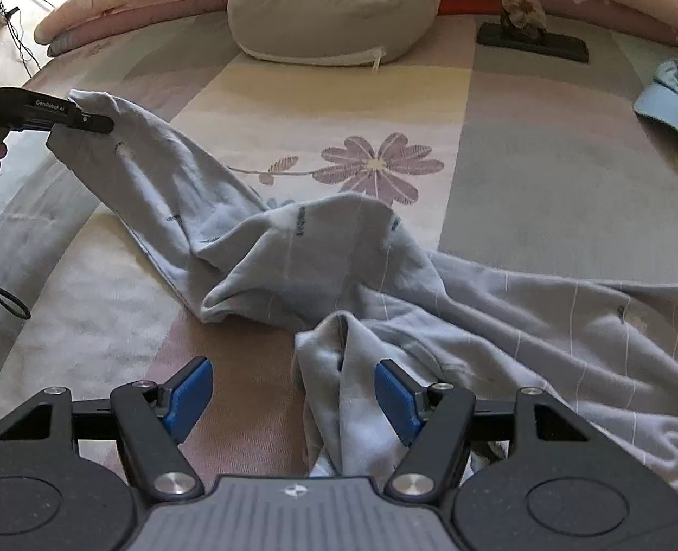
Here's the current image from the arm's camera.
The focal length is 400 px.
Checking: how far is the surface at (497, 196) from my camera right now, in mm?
approximately 308 millimetres

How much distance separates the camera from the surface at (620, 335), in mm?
approximately 211 millimetres

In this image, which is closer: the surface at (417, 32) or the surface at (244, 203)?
the surface at (244, 203)

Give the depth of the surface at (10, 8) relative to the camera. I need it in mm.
approximately 1016 millimetres

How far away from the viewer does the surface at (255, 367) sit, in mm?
approximately 254 millimetres

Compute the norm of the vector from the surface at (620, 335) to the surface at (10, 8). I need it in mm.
approximately 2138 millimetres

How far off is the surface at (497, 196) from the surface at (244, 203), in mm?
approximately 210 millimetres

